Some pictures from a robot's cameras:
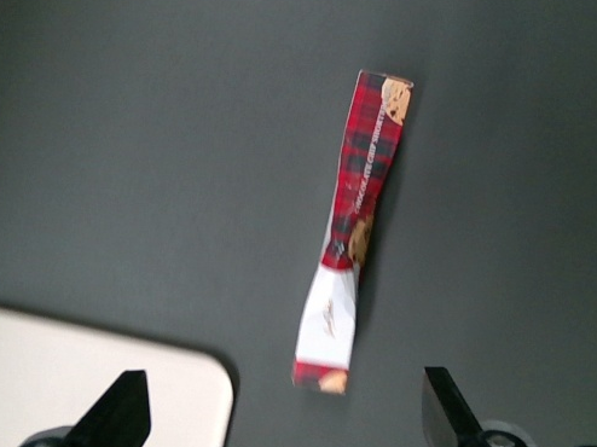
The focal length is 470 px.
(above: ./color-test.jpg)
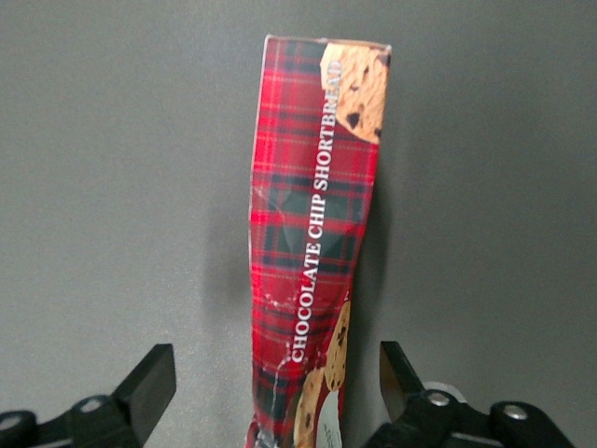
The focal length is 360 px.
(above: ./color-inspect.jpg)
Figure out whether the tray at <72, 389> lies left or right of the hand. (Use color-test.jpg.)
From what I can see, left.
